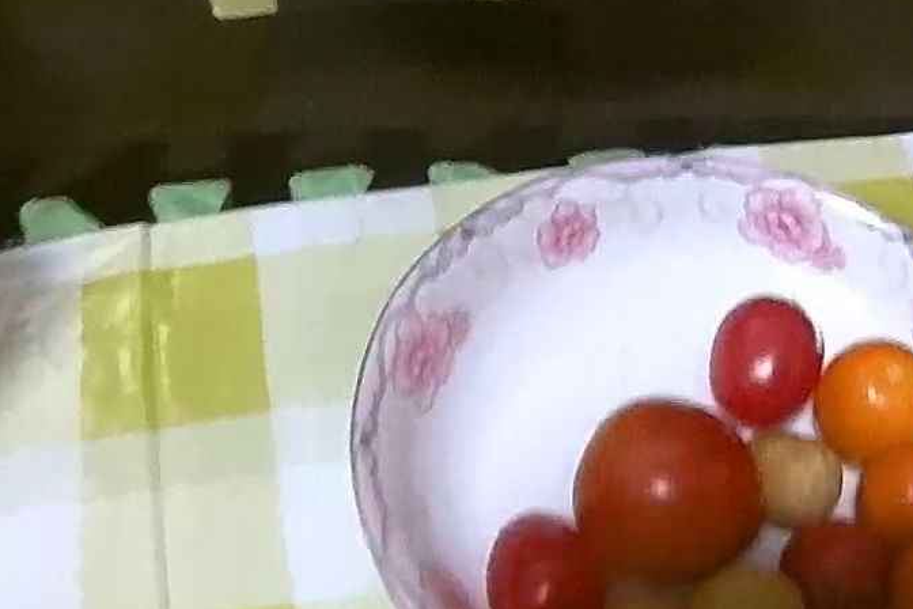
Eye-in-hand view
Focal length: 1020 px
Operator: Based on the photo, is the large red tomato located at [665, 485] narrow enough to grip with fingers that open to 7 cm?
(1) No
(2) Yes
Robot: (2)
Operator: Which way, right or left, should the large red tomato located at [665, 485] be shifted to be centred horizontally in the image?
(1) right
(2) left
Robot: (2)
